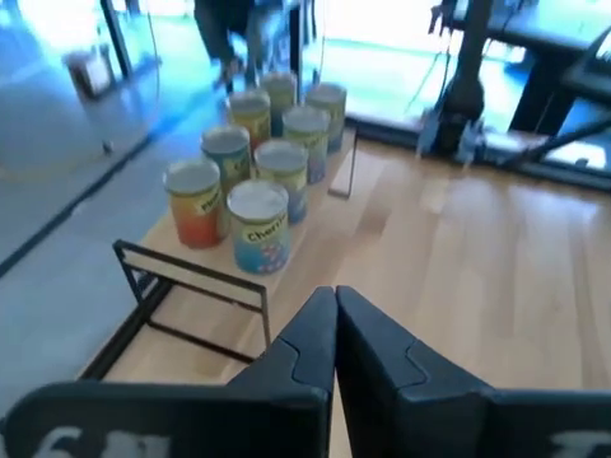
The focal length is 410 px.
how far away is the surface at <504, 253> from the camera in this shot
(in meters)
0.749 meters
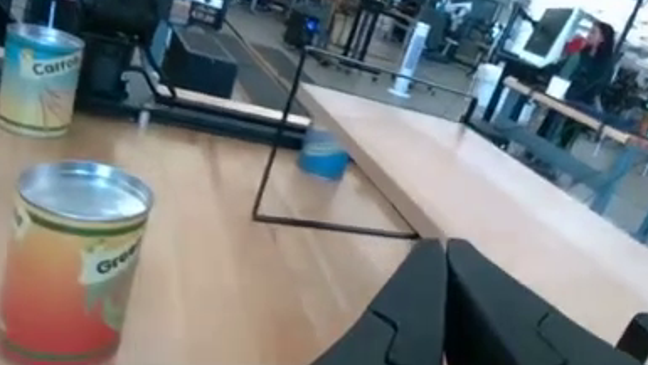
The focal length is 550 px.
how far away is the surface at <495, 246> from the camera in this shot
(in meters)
0.281 meters
